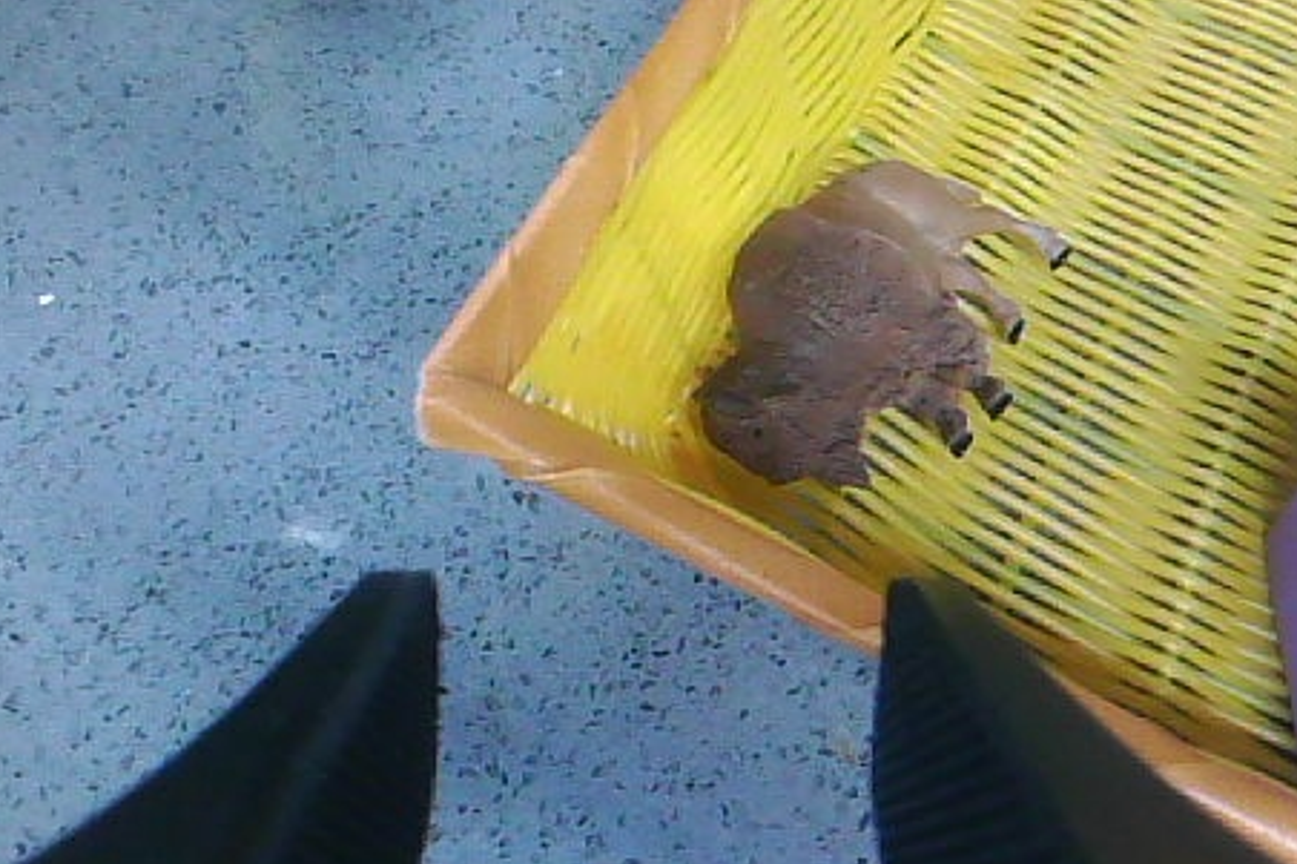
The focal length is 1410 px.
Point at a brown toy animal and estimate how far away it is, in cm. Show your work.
Location: (847, 285)
Opposite edges: (732, 278), (1002, 385)
Size in pixels = √((1002 - 732)² + (385 - 278)²) = 290 px
Actual size ≈ 5.8 cm
Distance = focal length · actual size / size in pixels = 1410 · 5.8 / 290 = 28.2 cm
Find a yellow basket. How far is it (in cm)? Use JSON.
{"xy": [1223, 84], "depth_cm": 36.4}
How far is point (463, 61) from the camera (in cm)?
36.2
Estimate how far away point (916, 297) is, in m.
0.284
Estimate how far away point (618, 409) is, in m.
0.264
